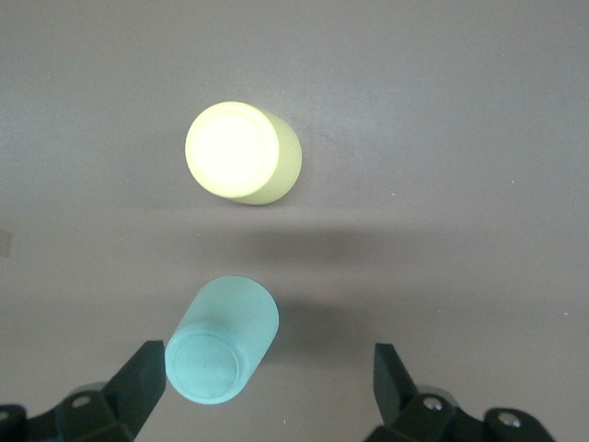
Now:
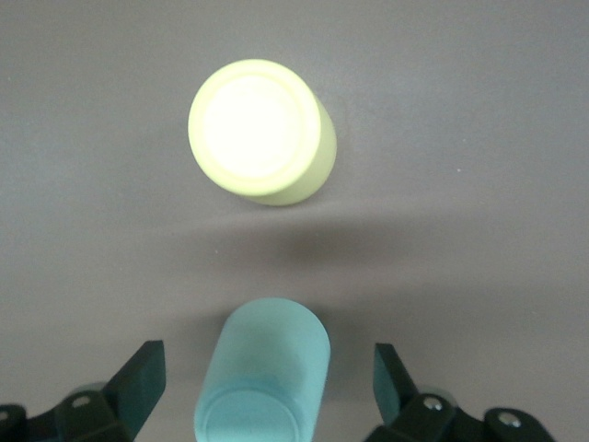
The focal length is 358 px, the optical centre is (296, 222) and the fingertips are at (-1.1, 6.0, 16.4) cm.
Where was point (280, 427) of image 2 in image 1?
[226, 367]
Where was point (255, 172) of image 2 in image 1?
[229, 181]
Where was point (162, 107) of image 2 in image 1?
[168, 115]
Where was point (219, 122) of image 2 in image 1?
[207, 143]
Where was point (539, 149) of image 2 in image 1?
[457, 185]
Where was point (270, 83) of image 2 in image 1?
[245, 121]
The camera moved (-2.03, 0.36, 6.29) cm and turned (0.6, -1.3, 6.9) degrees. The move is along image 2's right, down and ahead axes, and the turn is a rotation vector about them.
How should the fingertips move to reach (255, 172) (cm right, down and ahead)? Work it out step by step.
Match in image 1: (229, 181)
Lens distortion: small
With the camera's turn undone = (229, 181) rotated by (-0.6, 1.3, -6.9) degrees = (233, 193)
Shift in x = 233 - 255 = -22 px
Pixels from centre = 233 - 296 = -63 px
Depth = (focal length * move right - pixels from centre * move ahead) / shift = (358 * (-2.03) - (-63) * 6.29) / (-22) = (-726.74 - (-396.27)) / (-22) = -330.47 / (-22) = 15.0 cm
Right of the camera = (x - centre x) * depth / focal length = (255 - 296) * 15.0 / 358 = -1.7 cm
Down from the camera = (y - centre y) * depth / focal length = (172 - 222) * 15.0 / 358 = -2.1 cm
Offset = (right, down, depth) - fingertips = (-1.7, -2.1, 15.0) - (-1.1, 6.0, 16.4) = (-0.6, -8.1, -1.4) cm
If I closed now, would that point be between the fingertips? no
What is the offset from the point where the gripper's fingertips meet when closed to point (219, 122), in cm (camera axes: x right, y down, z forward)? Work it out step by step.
Match in image 1: (207, 143)
Lens distortion: small
With the camera's turn undone = (207, 143) rotated by (-0.6, 1.3, -6.9) degrees = (207, 158)
Shift in y = 158 - 122 = 36 px
Pixels from centre = 158 - 222 = -64 px
Depth = (focal length * move down - pixels from centre * move ahead) / shift = (358 * 0.36 - (-64) * 6.29) / 36 = (128.88 - (-402.56)) / 36 = 531.44 / 36 = 14.8 cm
Right of the camera = (x - centre x) * depth / focal length = (219 - 296) * 14.8 / 358 = -3.2 cm
Down from the camera = (y - centre y) * depth / focal length = (122 - 222) * 14.8 / 358 = -4.1 cm
Offset = (right, down, depth) - fingertips = (-3.2, -4.1, 14.8) - (-1.1, 6.0, 16.4) = (-2.1, -10.1, -1.6) cm
If I closed now, would that point be between the fingertips? no
